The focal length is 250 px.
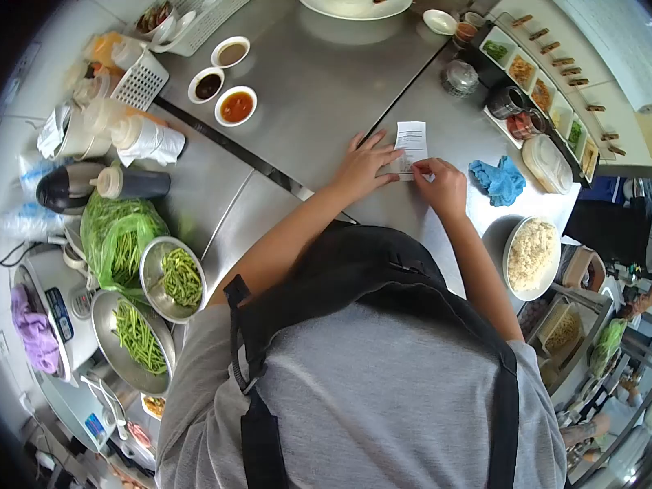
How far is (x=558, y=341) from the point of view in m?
0.775

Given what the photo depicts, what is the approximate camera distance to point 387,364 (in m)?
0.164

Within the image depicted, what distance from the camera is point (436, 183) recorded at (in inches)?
14.68

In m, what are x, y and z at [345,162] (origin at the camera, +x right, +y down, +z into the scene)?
(0.031, -0.141, 0.417)

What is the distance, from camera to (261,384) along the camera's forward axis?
0.156 m

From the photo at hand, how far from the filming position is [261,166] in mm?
454

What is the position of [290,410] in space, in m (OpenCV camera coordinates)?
(-0.026, 0.109, 0.139)

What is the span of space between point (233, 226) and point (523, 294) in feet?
2.146

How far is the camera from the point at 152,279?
17.44 inches

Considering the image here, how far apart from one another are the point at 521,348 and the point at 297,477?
312mm

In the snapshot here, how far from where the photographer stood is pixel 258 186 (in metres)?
0.454

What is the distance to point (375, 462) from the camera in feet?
0.365

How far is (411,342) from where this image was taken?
17.4cm

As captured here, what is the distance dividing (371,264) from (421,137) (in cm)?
31.2

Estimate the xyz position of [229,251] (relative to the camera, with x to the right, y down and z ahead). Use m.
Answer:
(-0.194, 0.012, 0.475)
